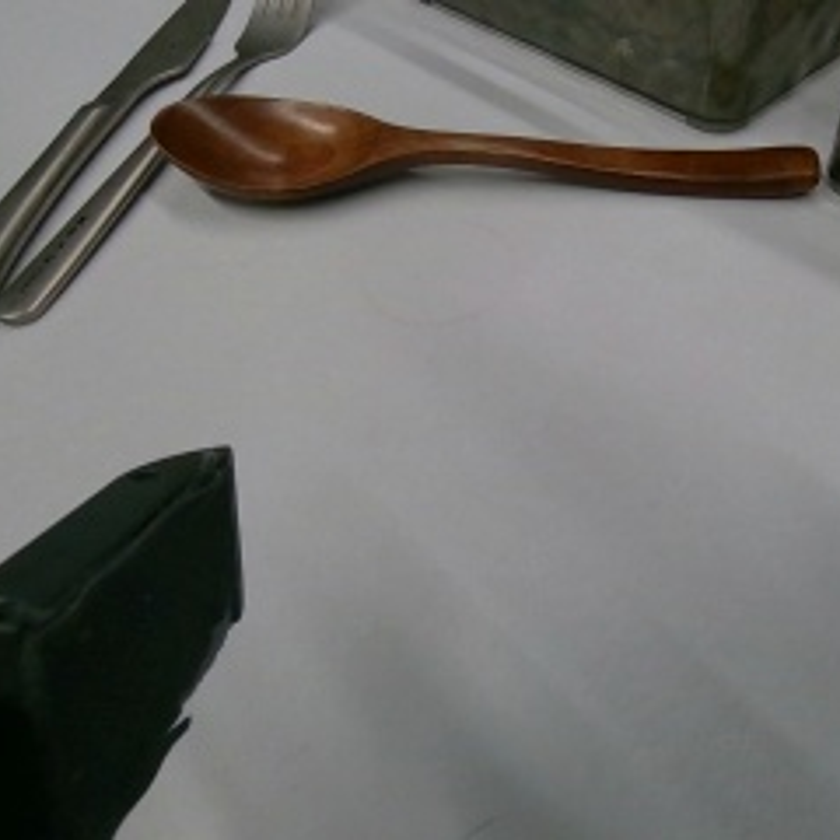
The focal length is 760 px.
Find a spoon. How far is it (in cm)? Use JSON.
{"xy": [267, 148], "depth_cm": 20.8}
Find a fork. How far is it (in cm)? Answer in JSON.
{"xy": [57, 267], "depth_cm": 20.1}
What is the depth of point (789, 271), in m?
0.184
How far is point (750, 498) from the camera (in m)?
0.147
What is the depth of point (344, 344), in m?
0.180
